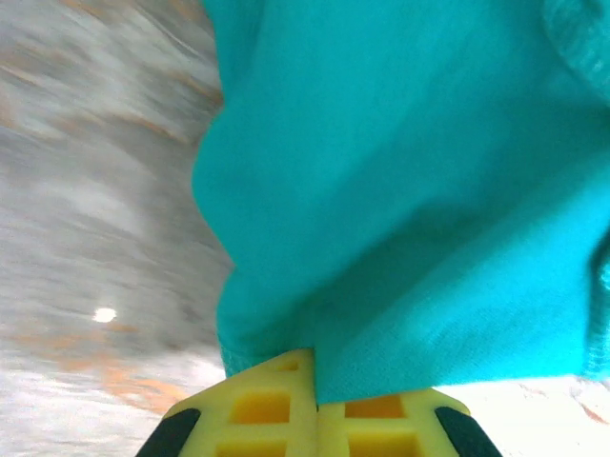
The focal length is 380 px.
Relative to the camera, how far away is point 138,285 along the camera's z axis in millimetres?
92

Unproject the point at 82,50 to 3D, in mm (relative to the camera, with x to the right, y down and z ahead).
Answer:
(-46, -36, 75)

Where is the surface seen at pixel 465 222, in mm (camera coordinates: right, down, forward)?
(37, -2, 88)

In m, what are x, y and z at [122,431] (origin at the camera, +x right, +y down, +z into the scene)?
(-0.052, 0.056, 0.103)

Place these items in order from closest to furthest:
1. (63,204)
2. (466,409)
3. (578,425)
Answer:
1. (466,409)
2. (63,204)
3. (578,425)

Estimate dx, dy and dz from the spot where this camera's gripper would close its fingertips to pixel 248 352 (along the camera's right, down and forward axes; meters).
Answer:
(-0.017, -0.003, 0.003)

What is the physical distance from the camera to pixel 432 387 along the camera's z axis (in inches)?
2.72

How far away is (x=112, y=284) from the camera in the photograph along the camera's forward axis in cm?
9.0

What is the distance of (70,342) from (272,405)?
5.7 cm

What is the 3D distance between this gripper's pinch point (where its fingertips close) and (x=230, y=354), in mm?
23

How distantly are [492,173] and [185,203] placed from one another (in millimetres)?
74

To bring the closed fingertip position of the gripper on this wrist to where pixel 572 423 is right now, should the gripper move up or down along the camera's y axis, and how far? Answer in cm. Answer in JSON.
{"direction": "down", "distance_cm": 4.1}

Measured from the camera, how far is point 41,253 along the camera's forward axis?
0.085 meters

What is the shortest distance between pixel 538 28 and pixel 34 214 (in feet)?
0.410

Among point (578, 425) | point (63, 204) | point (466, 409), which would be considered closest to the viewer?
point (466, 409)

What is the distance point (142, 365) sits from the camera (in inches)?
3.87

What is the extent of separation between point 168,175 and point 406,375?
0.066 m

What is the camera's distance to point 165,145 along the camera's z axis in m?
0.084

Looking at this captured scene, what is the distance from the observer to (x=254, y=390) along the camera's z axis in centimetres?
7.1

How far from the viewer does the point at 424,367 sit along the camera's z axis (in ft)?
0.231

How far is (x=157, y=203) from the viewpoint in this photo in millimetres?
87

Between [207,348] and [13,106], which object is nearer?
[13,106]

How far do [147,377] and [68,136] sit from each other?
64mm

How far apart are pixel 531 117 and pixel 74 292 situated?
0.119 meters

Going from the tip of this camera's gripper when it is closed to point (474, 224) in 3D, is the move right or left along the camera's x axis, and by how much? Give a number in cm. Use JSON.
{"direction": "right", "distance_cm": 3.7}

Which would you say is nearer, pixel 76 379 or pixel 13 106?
pixel 13 106
